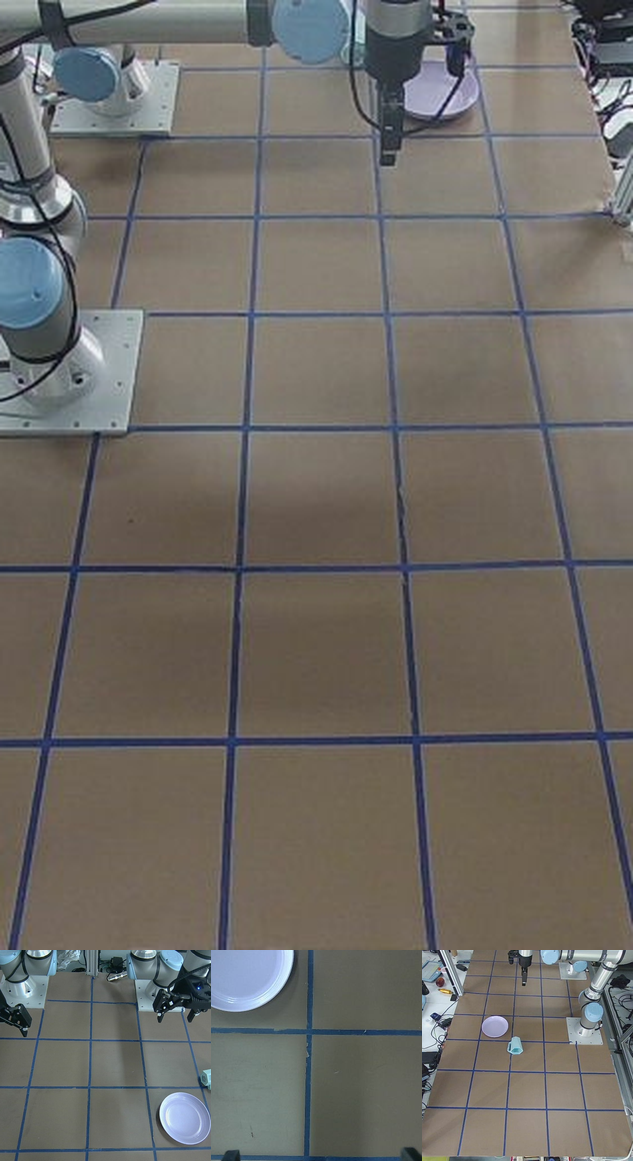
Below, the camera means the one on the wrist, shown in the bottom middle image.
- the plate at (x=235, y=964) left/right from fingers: left 12.7 cm
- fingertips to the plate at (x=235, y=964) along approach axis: 32.8 cm
